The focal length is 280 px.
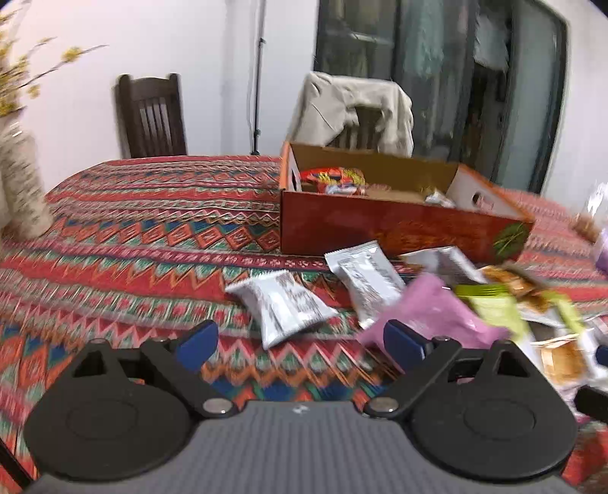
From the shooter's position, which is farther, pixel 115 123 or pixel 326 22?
pixel 326 22

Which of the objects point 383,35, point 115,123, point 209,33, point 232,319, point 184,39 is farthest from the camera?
point 383,35

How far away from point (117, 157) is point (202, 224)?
56.9 centimetres

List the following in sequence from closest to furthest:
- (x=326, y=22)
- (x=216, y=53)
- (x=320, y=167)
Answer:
(x=320, y=167)
(x=216, y=53)
(x=326, y=22)

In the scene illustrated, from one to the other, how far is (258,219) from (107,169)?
0.445m

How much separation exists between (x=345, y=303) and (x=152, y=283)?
0.175 metres

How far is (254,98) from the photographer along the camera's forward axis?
4.817ft

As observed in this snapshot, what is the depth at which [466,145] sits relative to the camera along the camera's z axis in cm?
308.5

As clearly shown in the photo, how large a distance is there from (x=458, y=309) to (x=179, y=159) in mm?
609

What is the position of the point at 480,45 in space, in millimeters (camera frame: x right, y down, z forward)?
(1800, -2092, 1841)

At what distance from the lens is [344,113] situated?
1.109 metres

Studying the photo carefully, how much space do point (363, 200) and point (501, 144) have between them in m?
2.491

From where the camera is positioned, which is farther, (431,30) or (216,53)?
(431,30)

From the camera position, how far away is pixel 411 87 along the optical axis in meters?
2.017

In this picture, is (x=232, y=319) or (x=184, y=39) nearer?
(x=232, y=319)

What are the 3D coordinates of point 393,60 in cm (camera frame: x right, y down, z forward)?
(63.9, -134.1, 157.2)

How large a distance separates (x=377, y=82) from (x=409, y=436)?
132.6 centimetres

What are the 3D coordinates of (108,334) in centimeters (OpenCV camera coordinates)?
(-15.3, 6.4, 18.0)

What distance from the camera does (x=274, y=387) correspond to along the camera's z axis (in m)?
0.167

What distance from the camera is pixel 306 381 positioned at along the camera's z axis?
0.568 ft

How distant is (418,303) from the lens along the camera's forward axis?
18.9cm

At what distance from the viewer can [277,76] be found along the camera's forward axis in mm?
1537

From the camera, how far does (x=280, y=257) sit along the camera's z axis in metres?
0.287
